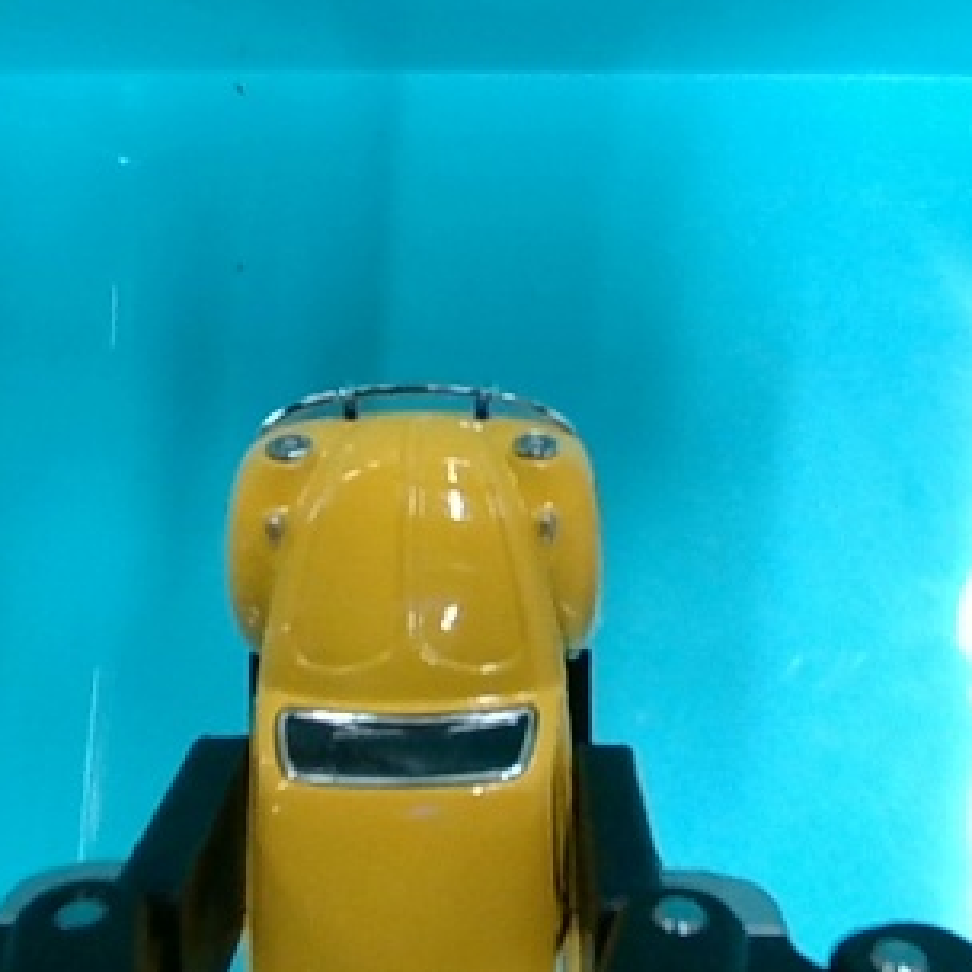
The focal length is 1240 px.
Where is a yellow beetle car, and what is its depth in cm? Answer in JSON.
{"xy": [420, 519], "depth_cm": 14.9}
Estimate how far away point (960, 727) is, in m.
0.23
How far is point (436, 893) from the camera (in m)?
0.14
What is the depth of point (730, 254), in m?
0.24
